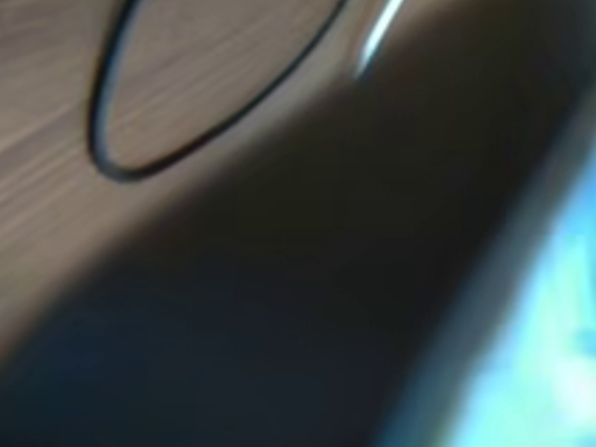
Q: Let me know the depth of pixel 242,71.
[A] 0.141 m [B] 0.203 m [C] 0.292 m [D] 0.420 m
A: [D]
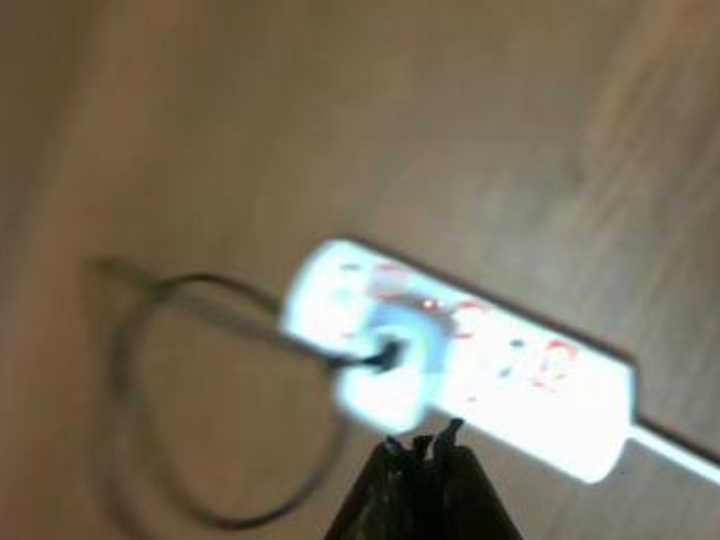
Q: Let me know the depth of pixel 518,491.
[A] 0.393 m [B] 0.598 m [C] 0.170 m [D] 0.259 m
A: [A]
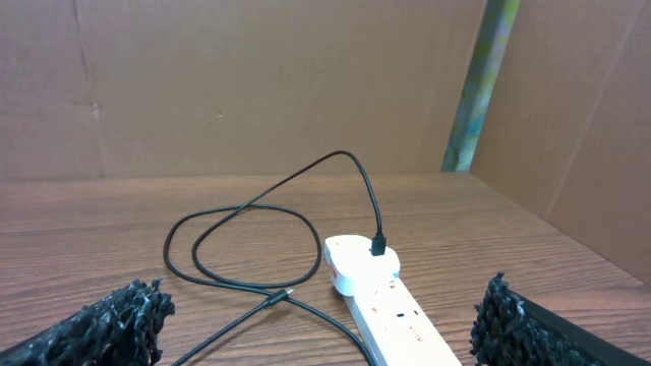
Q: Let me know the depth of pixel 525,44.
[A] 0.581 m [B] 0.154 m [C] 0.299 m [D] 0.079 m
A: [A]
